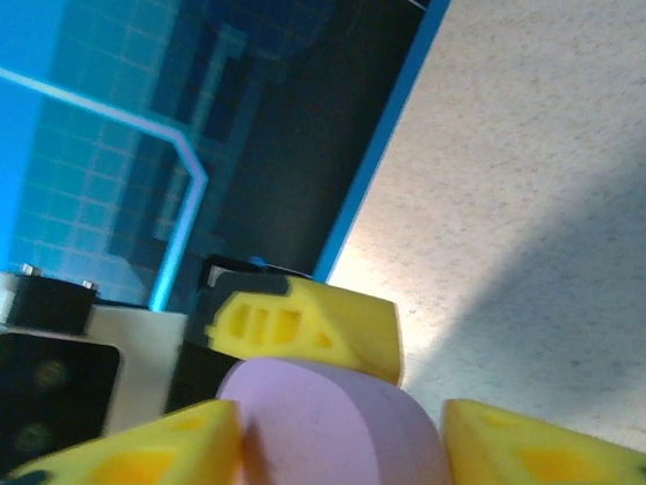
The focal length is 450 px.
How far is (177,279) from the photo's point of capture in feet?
2.199

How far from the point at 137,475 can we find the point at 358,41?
2.119ft

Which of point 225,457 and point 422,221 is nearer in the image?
point 225,457

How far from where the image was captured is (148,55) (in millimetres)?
560

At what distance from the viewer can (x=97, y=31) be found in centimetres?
53.6

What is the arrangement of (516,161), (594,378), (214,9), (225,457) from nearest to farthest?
(225,457), (594,378), (516,161), (214,9)

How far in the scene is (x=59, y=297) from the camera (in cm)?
14.4

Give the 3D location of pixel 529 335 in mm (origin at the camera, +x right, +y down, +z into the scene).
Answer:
(154, 69, 328)

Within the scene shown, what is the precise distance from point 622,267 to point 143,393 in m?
0.286

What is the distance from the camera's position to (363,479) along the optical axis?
7.3 centimetres

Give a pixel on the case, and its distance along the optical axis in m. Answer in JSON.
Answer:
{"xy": [333, 446], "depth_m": 0.079}

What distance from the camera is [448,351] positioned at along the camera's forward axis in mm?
397

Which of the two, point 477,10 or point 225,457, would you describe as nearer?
point 225,457

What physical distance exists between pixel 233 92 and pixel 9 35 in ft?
0.821

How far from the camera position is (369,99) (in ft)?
2.175

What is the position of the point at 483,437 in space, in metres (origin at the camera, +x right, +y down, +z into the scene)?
(0.026, 0.032, 0.071)

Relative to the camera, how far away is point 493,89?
1.464 ft

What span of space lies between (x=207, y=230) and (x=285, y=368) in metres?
0.588
